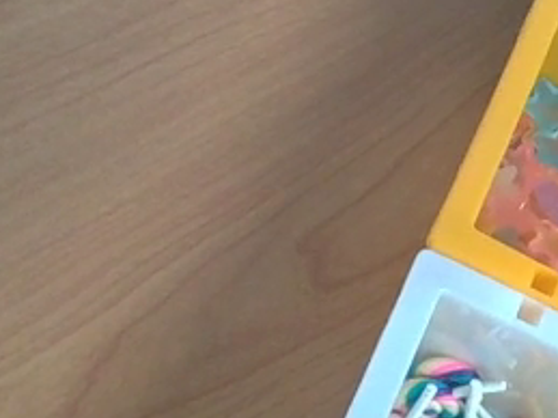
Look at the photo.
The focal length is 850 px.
Input: What distance is pixel (365, 82) from the camera at?
Output: 34.5 centimeters
Input: pixel (496, 324) further from lens than pixel (494, 59)
Write 1 for yes and 0 for no.
Output: 0
Input: Could you work out the distance between pixel (119, 169) and pixel (205, 281)?
Output: 5.4 centimeters
Input: How far from the camera would you say pixel (205, 281) is?
Output: 30.7 centimeters
Input: Tell me the distance from the camera to pixel (304, 169).
Output: 32.8 centimeters
Input: How much distance separates the camera from pixel (119, 169)?
Output: 32.1 centimeters
Input: Work out how far pixel (70, 93) is from the camera's viewpoint.
Output: 33.2 centimeters
